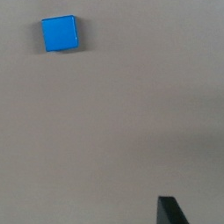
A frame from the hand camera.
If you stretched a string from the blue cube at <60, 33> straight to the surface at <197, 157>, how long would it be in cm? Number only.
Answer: 32.0
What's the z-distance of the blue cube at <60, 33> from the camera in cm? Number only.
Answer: 50.2
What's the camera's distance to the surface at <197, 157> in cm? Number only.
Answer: 61.8
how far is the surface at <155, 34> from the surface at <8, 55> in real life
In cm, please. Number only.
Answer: 24.6
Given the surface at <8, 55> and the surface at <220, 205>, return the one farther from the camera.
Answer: surface at <220, 205>
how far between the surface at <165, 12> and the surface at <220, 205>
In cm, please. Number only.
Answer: 35.9
